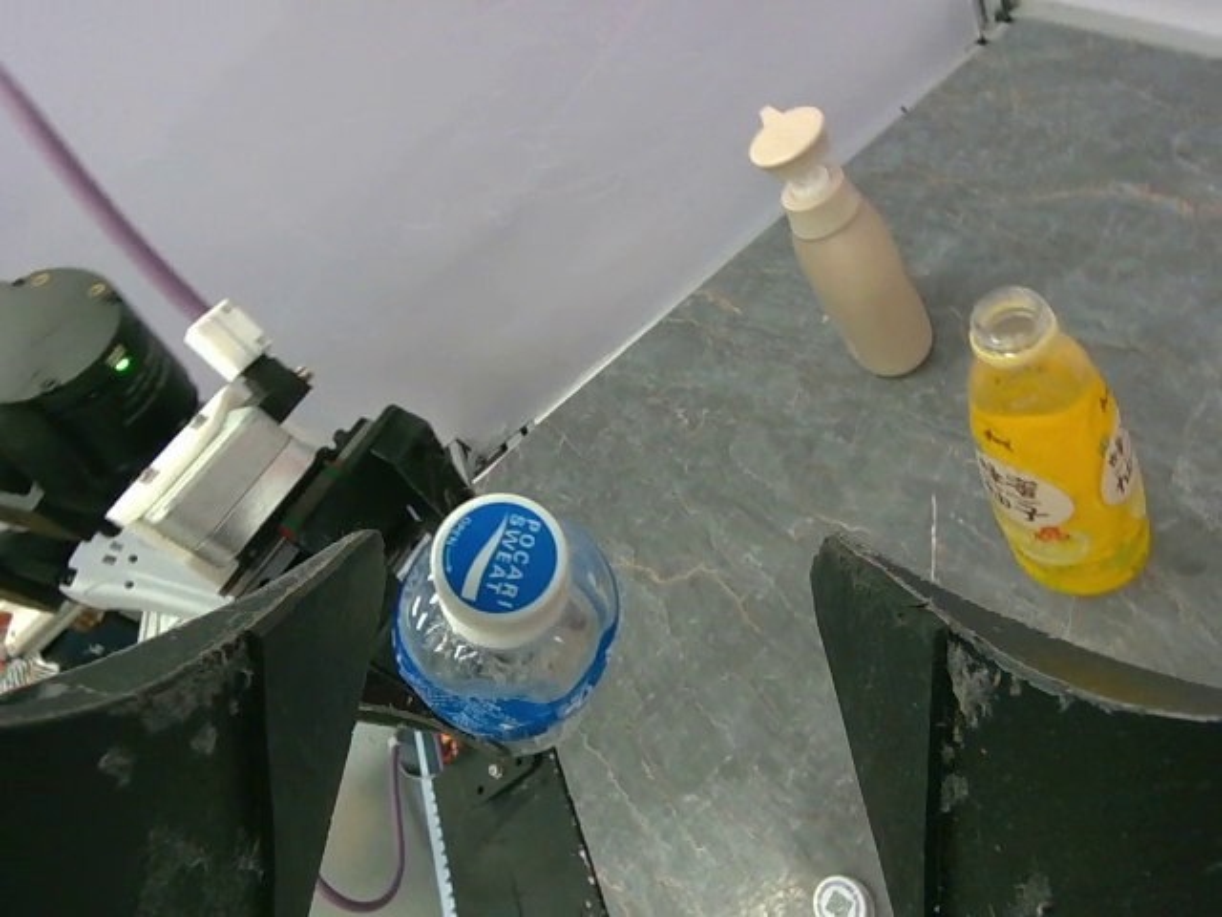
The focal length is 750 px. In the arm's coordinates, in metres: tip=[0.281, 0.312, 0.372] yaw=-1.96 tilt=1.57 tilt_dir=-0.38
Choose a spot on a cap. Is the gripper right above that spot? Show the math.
Cap: at (499, 558)
Spot straight below the gripper: (983, 857)
Error right in the picture ≈ -0.023 m
Error up in the picture ≈ 0.004 m
Picture right, in the arm's axes = (cos(yaw), sin(yaw)) = (cos(-1.96), sin(-1.96)) = (-0.379, -0.925)
Picture up, in the arm's axes = (-sin(yaw), cos(yaw)) = (0.925, -0.379)
Move = error right * picture right + error up * picture up = -0.023 * (-0.379, -0.925) + 0.004 * (0.925, -0.379) = (0.012, 0.020) m
Goal = tip + move = (0.281, 0.312) + (0.012, 0.020) = (0.293, 0.332) m
Length of the move = sqrt(0.012^2 + 0.020^2) = 0.023 m
Lined up (within 0.02 m)? 0.023 >= 0.02, so no
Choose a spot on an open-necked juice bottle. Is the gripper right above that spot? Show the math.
Open-necked juice bottle: at (1054, 447)
Spot straight below the gripper: (983, 857)
Error right in the picture ≈ 0.099 m
Error up in the picture ≈ 0.122 m
Picture right, in the arm's axes = (cos(yaw), sin(yaw)) = (cos(-1.96), sin(-1.96)) = (-0.379, -0.925)
Picture up, in the arm's axes = (-sin(yaw), cos(yaw)) = (0.925, -0.379)
Move = error right * picture right + error up * picture up = 0.099 * (-0.379, -0.925) + 0.122 * (0.925, -0.379) = (0.075, -0.138) m
Goal = tip + move = (0.281, 0.312) + (0.075, -0.138) = (0.356, 0.174) m
Length of the move = sqrt(0.075^2 + (-0.138)^2) = 0.157 m
Lined up (within 0.02 m)? 0.157 >= 0.02, so no
